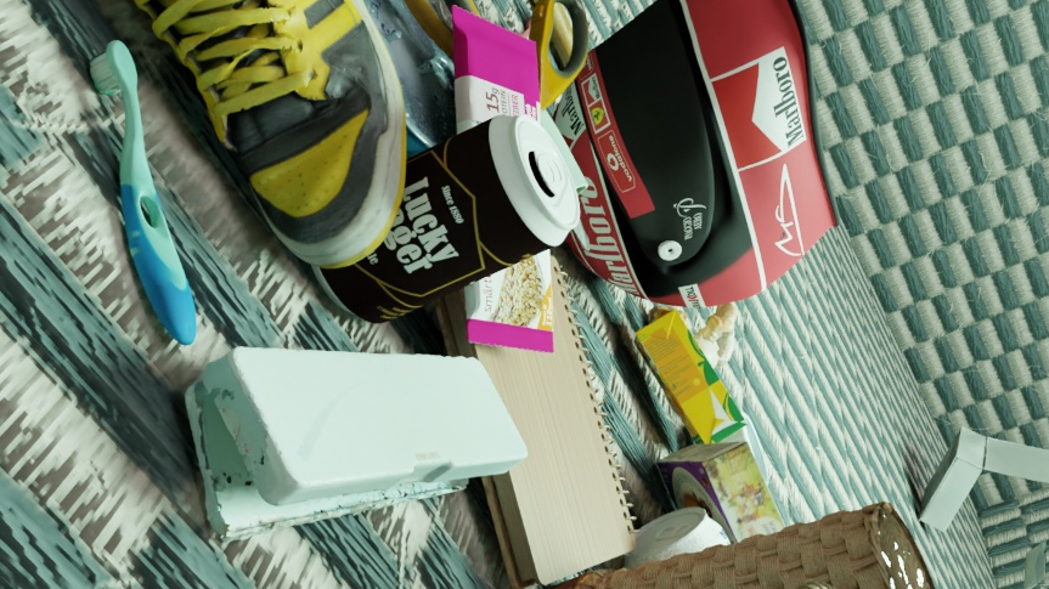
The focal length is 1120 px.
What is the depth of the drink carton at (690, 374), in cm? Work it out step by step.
Edges: (720, 307), (720, 442)
True size across the line of sight ~ 11.6 cm
Apparent size = 442 - 307 = 135 px
Depth = focal length * true size / apparent size = 1120 * 11.6 / 135 = 96.2 cm
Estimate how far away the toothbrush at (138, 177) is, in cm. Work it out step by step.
Edges: (106, 47), (181, 344)
True size across the line of sight ~ 12.7 cm
Apparent size = sqrt((181 - 106)**2 + (344 - 47)**2) = 306 px
Depth = focal length * true size / apparent size = 1120 * 12.7 / 306 = 46.5 cm
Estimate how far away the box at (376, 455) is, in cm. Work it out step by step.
Edges: (197, 456), (497, 389)
True size across the line of sight ~ 14.5 cm
Apparent size = sqrt((497 - 197)**2 + (456 - 389)**2) = 307 px
Depth = focal length * true size / apparent size = 1120 * 14.5 / 307 = 52.9 cm
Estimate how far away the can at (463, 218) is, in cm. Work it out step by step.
Edges: (316, 277), (566, 161)
True size across the line of sight ~ 14.2 cm
Apparent size = sqrt((566 - 316)**2 + (277 - 161)**2) = 276 px
Depth = focal length * true size / apparent size = 1120 * 14.2 / 276 = 57.6 cm
